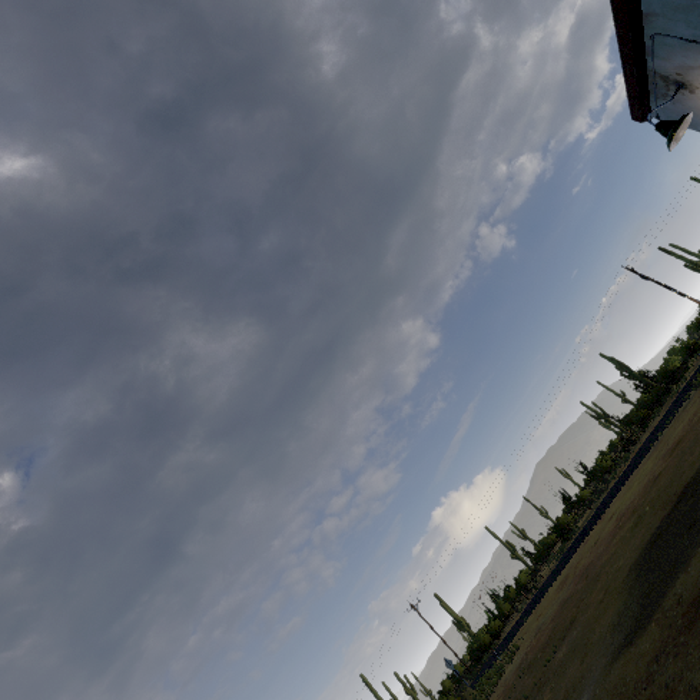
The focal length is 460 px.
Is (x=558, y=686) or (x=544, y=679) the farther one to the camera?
(x=544, y=679)

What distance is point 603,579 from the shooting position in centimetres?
1660

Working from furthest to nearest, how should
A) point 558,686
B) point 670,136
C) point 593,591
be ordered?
point 593,591 → point 558,686 → point 670,136

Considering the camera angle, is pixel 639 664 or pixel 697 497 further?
pixel 697 497

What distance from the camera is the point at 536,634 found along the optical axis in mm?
23250

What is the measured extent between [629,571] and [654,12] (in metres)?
14.9

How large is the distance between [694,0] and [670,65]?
1232 millimetres

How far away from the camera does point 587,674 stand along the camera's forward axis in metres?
11.3

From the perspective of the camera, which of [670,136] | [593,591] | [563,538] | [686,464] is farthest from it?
[563,538]

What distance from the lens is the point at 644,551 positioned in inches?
527

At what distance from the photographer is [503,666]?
82.1ft

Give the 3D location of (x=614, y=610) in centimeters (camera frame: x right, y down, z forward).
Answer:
(716, 686, 1245)

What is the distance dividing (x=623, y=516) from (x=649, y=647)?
46.8ft

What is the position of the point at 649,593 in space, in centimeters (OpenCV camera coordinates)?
(678, 538, 1036)

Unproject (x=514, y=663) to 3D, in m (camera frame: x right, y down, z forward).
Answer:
(8.36, 15.38, 23.82)

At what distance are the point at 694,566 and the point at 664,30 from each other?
9.04 m

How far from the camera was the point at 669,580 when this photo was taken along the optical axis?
957cm

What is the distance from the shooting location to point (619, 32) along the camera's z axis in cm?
445

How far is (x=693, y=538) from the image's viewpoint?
968cm

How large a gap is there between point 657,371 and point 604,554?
49.6 metres

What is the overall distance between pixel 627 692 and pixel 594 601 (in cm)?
849

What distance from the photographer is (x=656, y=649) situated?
805 centimetres

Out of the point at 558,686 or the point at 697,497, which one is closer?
the point at 697,497
